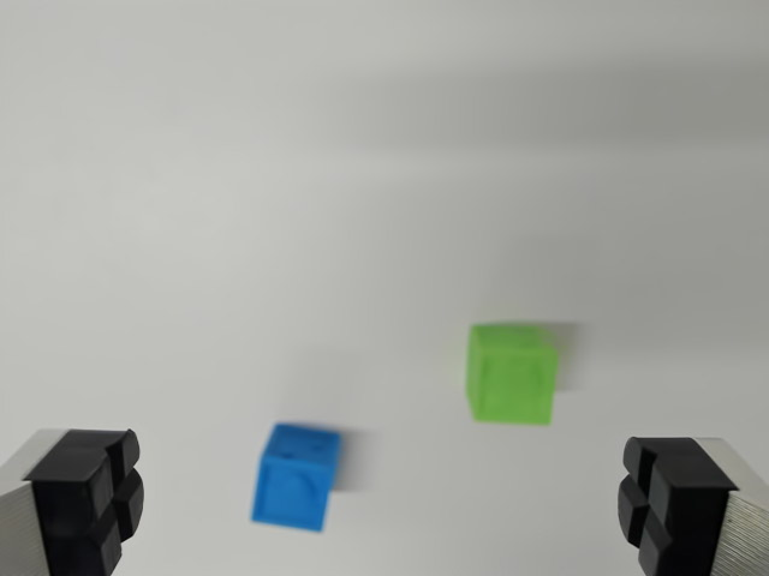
Please tell me the depth of the green cube at (x=512, y=372) as seen from the camera. Answer in centimetres. Reply in plain English.
About 42.5 cm.
the blue cube at (x=296, y=475) how wide
Answer in centimetres. Reply in plain English.
roughly 5.5 cm
distance from the white tabletop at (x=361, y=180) to the green cube at (x=512, y=372)? Answer in centimetres. Reply in plain English.
Best guess: 17.4 cm.
Work out how far the blue cube at (x=296, y=475) is from the camera's viewpoint. Answer in centimetres. Reply in plain English.
Its depth is about 45.0 cm.
